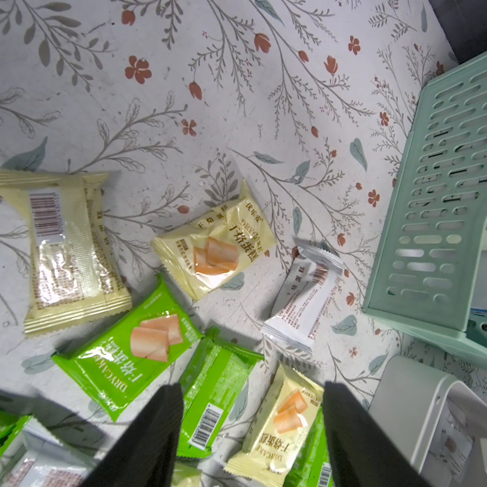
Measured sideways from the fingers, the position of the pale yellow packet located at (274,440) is 2.0 cm to the right.
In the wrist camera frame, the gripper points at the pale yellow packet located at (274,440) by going down.
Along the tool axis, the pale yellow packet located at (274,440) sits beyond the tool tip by 6.1 cm.
